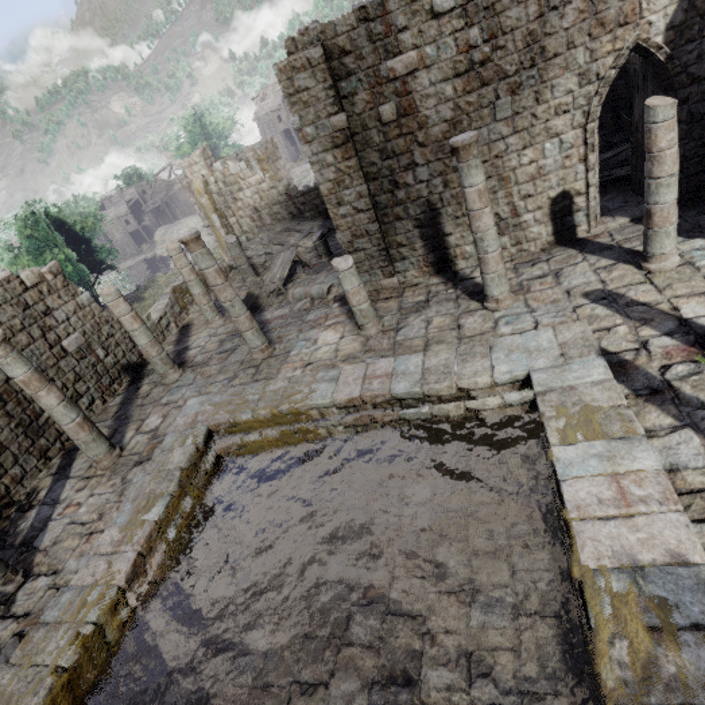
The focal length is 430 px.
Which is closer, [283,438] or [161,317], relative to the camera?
[283,438]

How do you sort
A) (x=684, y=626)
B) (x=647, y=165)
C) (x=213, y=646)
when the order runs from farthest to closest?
(x=647, y=165) > (x=213, y=646) > (x=684, y=626)

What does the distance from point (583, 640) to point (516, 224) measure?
10.6 meters

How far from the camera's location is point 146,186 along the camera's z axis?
263 feet

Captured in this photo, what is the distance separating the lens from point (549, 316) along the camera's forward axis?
376 inches

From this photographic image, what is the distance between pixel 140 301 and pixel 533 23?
31844mm

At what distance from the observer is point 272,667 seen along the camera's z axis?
5724 mm

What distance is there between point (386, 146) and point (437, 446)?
8.25 metres

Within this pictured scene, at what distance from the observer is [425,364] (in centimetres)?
919

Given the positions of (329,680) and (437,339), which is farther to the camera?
(437,339)

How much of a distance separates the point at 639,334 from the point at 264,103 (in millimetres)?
71619

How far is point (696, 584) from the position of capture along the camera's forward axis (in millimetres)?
4195

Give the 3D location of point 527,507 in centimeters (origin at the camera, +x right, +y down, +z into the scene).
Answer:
(262, 232, 625)

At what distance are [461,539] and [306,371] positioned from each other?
6346 mm

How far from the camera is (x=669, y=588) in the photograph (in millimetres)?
4257

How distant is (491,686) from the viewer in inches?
182

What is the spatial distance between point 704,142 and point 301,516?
41.6 feet

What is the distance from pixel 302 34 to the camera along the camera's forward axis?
1071 centimetres

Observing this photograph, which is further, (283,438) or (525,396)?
(283,438)

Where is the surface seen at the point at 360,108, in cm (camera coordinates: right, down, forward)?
(23, -624, 1141)

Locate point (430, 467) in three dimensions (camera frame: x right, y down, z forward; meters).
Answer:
(1.41, 2.07, 7.61)

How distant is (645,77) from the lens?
1096cm

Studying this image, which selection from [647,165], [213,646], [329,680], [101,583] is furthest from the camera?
[647,165]
